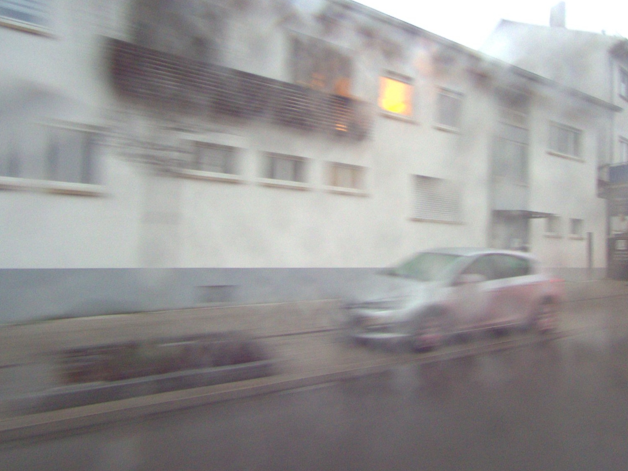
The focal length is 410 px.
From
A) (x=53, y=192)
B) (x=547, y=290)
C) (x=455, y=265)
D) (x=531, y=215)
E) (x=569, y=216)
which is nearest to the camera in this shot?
(x=455, y=265)

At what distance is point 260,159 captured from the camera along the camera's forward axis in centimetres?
971

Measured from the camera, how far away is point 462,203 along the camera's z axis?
1286 cm

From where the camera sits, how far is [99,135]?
8.23 metres

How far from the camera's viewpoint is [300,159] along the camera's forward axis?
34.1 feet

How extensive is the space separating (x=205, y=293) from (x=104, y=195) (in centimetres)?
278

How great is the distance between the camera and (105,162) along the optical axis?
8.23 metres

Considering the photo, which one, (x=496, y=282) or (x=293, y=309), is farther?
(x=293, y=309)

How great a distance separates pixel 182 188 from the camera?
8.89 meters

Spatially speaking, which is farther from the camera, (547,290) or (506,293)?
(547,290)

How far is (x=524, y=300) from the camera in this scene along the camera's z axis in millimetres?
6808

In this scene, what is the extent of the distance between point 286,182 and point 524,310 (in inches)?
235

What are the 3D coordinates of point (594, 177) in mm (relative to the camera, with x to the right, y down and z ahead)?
(12441, -2500, 17361)

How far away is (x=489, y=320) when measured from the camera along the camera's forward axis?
21.3 feet

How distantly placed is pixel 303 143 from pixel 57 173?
204 inches

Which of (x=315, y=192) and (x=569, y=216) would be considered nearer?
(x=315, y=192)

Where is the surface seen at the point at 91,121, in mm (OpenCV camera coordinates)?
(-4265, -2117, 8133)

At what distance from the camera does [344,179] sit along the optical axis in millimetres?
11018

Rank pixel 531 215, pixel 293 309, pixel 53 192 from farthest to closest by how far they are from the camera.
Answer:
pixel 531 215
pixel 293 309
pixel 53 192

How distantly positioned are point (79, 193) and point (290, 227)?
14.5 feet

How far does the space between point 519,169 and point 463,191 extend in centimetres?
353

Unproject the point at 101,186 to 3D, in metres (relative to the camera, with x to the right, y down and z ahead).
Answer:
(-4.13, -0.92, 8.21)

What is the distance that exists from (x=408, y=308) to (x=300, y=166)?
18.5 feet
